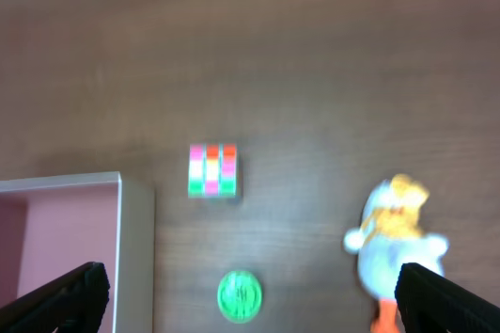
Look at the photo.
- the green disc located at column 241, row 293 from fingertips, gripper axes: Left: 0.008 meters, then down: 0.199 meters, then forward: 0.182 meters.
